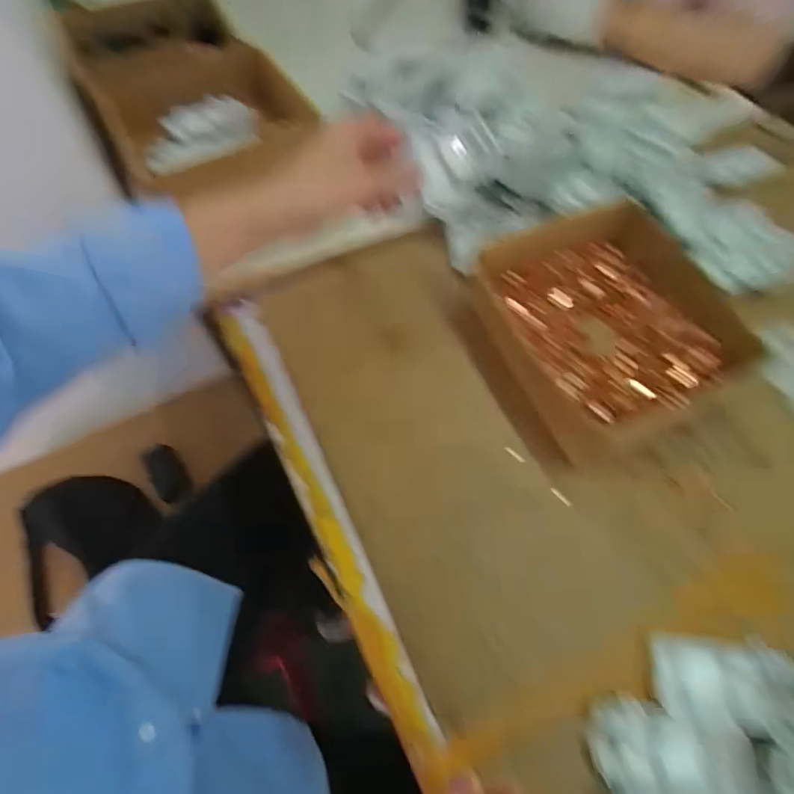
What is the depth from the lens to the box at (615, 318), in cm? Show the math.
Opposite edges: (544, 223), (674, 428)
True size across the view ≈ 22.9 cm
Size in pixels = √((674 - 544)² + (428 - 223)²) = 243 px
Focal length ≈ 470 px
Depth = focal length · true size / size in pixels = 470 · 22.9 / 243 = 44.3 cm
